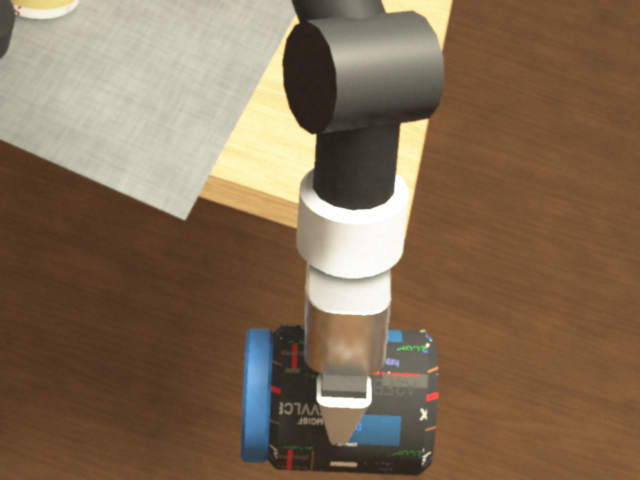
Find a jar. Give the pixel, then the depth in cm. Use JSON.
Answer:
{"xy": [299, 421], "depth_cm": 117.0}

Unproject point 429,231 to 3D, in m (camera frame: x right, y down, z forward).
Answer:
(0.132, -0.010, 2.624)

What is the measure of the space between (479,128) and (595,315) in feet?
1.036

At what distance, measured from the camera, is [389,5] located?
1840 millimetres

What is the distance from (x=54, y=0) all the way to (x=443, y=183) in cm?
106.7

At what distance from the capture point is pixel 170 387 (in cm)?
234.7

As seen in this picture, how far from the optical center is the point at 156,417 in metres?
2.314

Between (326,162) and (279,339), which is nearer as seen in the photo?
(326,162)

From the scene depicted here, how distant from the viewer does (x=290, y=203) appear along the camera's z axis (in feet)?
5.424

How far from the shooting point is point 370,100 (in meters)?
1.053

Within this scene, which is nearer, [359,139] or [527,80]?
[359,139]

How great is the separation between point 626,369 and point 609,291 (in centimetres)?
12.2

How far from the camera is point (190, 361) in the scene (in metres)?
2.380

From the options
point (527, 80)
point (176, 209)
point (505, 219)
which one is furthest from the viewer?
point (527, 80)

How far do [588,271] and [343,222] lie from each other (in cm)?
158.7

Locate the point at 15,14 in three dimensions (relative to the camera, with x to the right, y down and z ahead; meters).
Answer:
(-0.232, -0.172, 1.656)

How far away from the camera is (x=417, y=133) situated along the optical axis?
5.710 feet

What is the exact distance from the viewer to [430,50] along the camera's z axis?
1065mm
